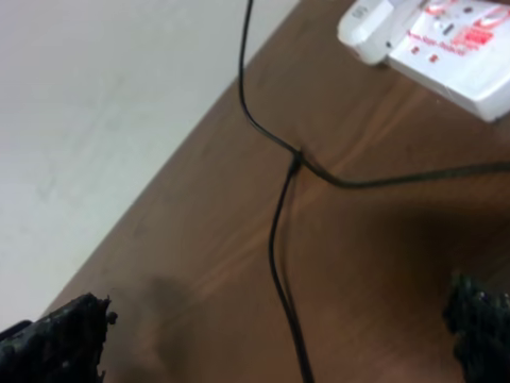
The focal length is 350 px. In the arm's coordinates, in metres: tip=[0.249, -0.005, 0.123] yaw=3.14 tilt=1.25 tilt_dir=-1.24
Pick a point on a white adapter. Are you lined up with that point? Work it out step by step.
White adapter: pixel (477, 48)
Where the gripper would land if lowered straight down: below the picture
Error right in the picture ≈ 0.086 m
Error up in the picture ≈ 0.179 m
Picture right, in the arm's axes = (cos(yaw), sin(yaw)) = (cos(3.14), sin(3.14)) = (-1.000, 0.002)
Picture up, in the arm's axes = (-sin(yaw), cos(yaw)) = (-0.002, -1.000)
Move = error right * picture right + error up * picture up = 0.086 * (-1.000, 0.002) + 0.179 * (-0.002, -1.000) = (-0.086, -0.179) m
New position = tip + move = (0.249, -0.005) + (-0.086, -0.179) = (0.163, -0.184) m
Distance to move = sqrt((-0.086)^2 + (-0.179)^2) = 0.199 m
Lined up (within 0.02 m)? 0.199 >= 0.02, so no
